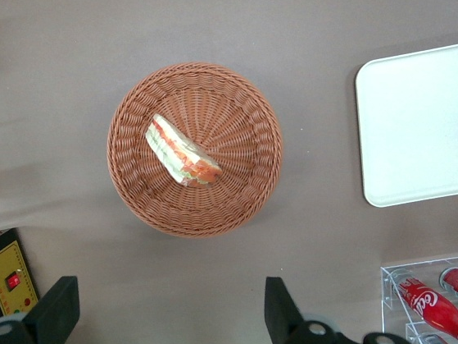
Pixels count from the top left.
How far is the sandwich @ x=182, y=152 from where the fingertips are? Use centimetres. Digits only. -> 32.7
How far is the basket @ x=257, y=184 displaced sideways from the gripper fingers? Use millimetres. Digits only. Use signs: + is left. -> -119
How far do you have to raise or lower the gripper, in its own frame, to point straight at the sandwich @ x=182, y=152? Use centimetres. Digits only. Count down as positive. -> -4.1
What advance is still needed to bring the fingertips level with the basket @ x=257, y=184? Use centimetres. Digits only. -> 39.8
